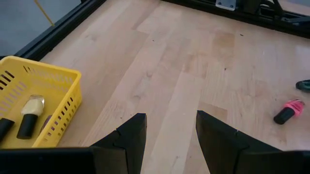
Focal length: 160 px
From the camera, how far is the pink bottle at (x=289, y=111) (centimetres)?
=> 24.9 centimetres
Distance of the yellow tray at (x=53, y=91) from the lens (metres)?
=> 0.247 metres
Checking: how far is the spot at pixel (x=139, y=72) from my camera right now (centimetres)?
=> 28.9 centimetres
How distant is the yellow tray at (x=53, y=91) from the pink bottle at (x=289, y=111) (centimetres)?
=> 37.8 centimetres
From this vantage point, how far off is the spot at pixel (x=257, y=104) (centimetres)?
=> 26.9 centimetres
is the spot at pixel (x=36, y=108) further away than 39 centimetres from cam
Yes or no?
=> no
